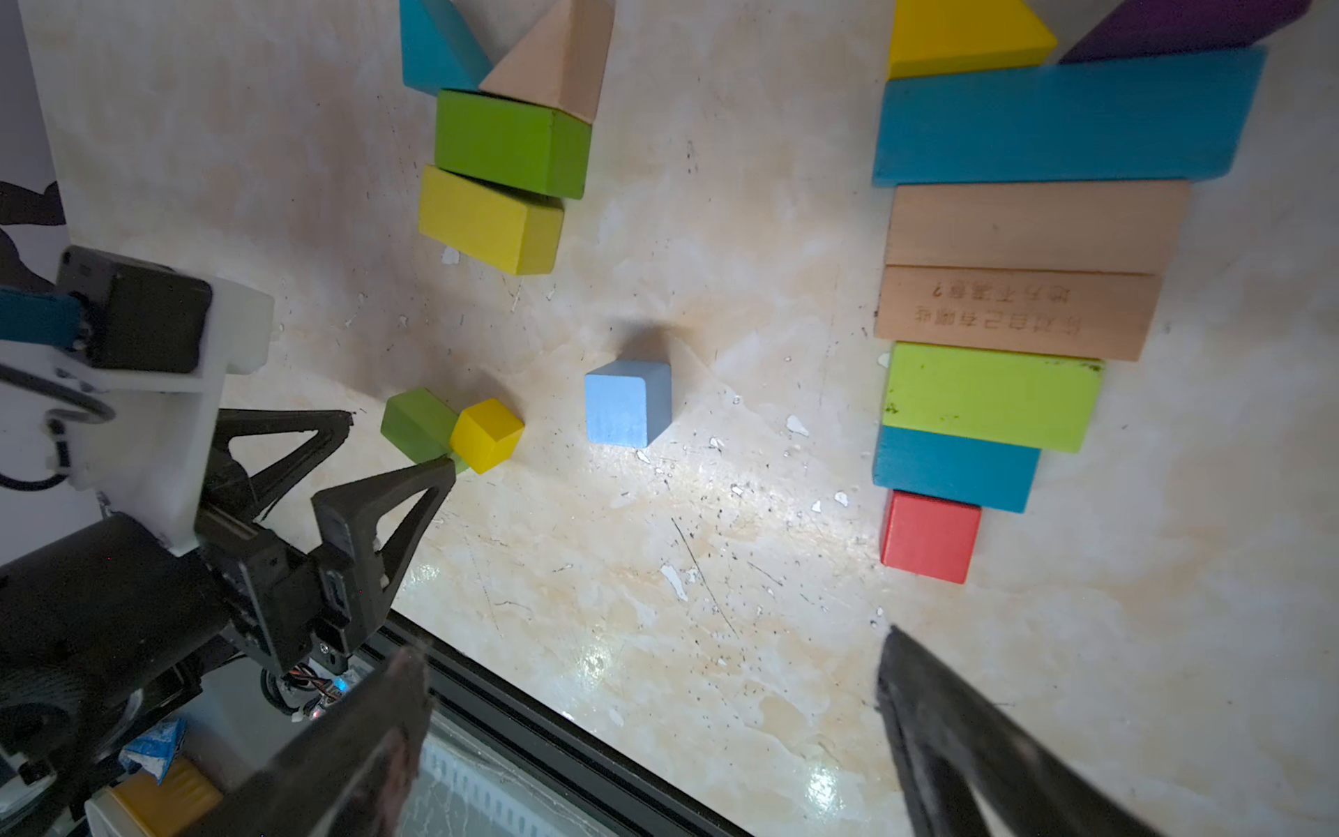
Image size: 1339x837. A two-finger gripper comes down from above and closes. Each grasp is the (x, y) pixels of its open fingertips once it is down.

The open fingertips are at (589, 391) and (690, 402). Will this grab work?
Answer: Yes

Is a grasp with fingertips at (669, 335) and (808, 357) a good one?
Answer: No

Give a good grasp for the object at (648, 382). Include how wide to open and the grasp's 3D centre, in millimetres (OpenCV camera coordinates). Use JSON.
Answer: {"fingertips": [[574, 379], [709, 400]], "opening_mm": 71, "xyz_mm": [-8, -7, 225]}

